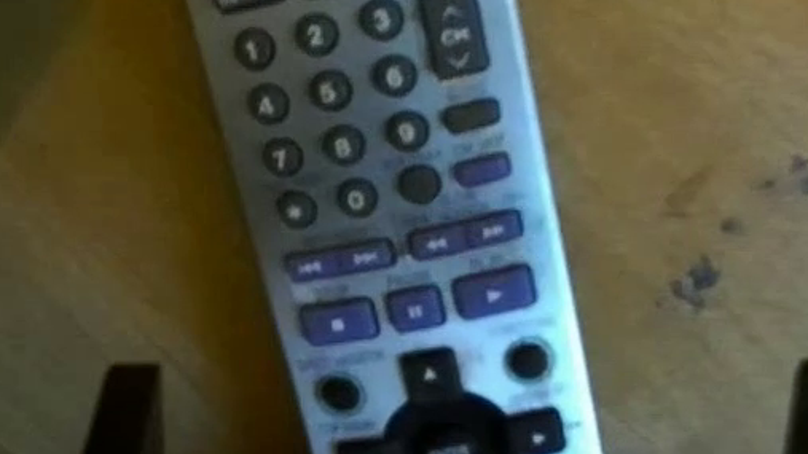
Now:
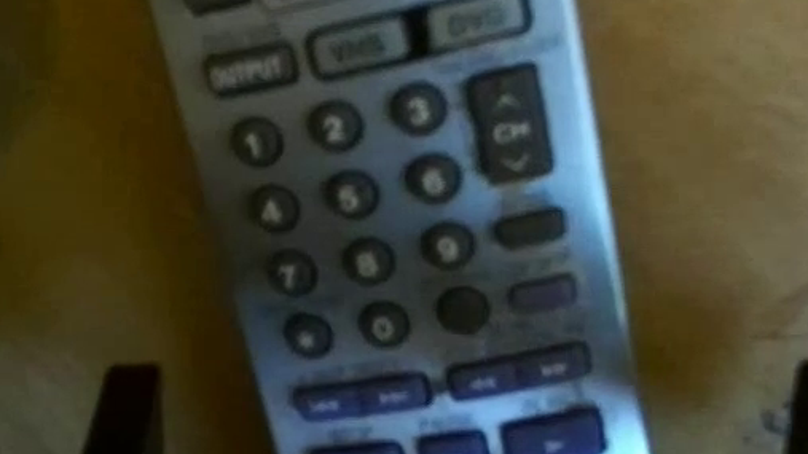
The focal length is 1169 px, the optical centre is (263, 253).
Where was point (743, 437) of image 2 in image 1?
[655, 301]
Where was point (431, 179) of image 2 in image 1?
[392, 75]
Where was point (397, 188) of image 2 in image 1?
[366, 84]
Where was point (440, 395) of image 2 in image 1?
[403, 256]
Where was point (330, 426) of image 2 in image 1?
[315, 285]
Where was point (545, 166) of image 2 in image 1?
[483, 64]
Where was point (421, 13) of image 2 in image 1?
out of view
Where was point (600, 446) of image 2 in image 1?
[532, 297]
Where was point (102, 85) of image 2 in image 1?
[128, 11]
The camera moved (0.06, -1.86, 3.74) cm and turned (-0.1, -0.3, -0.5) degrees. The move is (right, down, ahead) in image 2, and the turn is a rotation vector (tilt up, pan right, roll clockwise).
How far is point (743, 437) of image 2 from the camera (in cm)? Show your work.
In image 1: (655, 301)
Lens distortion: small
Corrected for the turn = (655, 301) rotated by (0.1, 0.3, 0.5) degrees = (661, 302)
Parallax in y = 302 − 437 = -135 px
Pixels from centre = 302 − 253 = 49 px
Depth = (focal length × move down − pixels from centre × move ahead) / parallax = (1169 × (-1.86) − 49 × 3.74) / (-135) = (-2174.34 − 183.26) / (-135) = -2357.6 / (-135) = 17.5 cm
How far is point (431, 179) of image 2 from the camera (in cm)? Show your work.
In image 1: (392, 75)
Lens distortion: small
Corrected for the turn = (392, 75) rotated by (0.1, 0.3, 0.5) degrees = (400, 74)
Parallax in y = 74 − 179 = -105 px
Pixels from centre = 74 − 253 = -179 px
Depth = (focal length × move down − pixels from centre × move ahead) / parallax = (1169 × (-1.86) − (-179) × 3.74) / (-105) = (-2174.34 − (-669.46)) / (-105) = -1504.88 / (-105) = 14.3 cm
